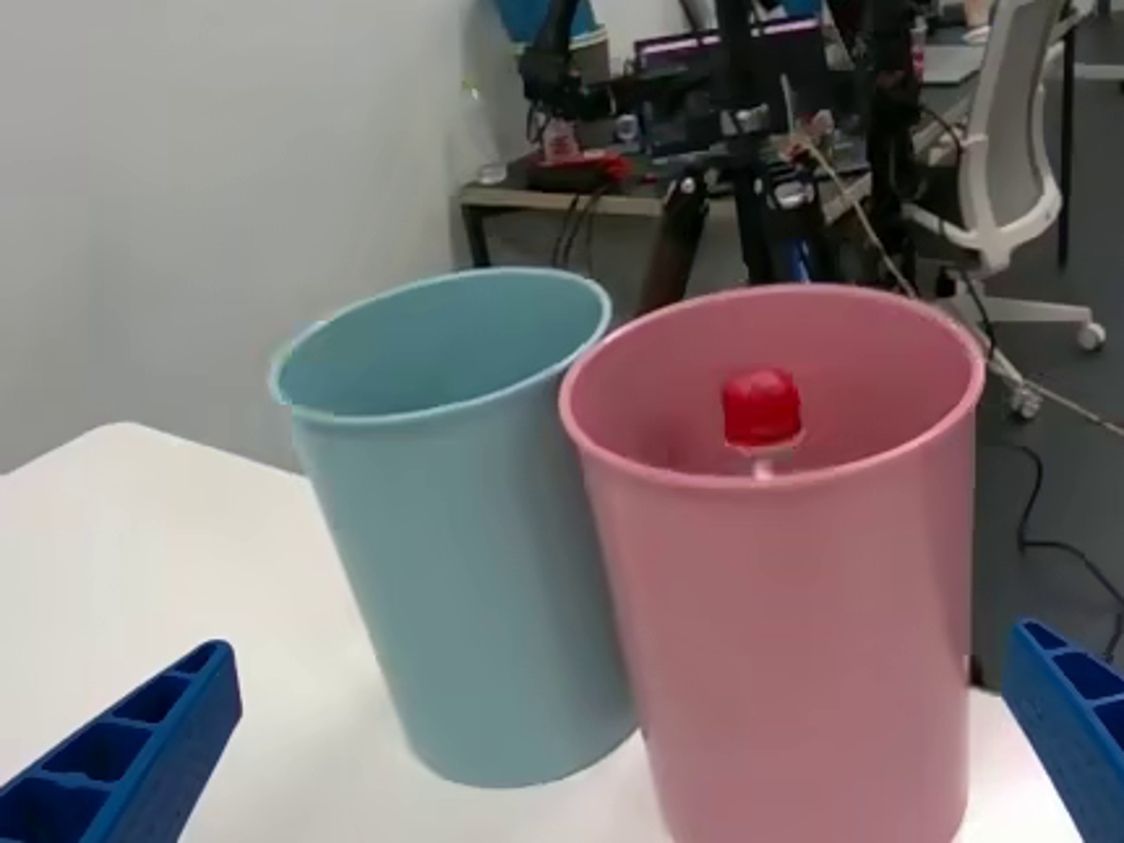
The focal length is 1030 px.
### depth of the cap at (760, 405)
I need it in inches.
It's 16.1 inches away.

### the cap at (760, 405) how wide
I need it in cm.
Somewhere near 3.0 centimetres.

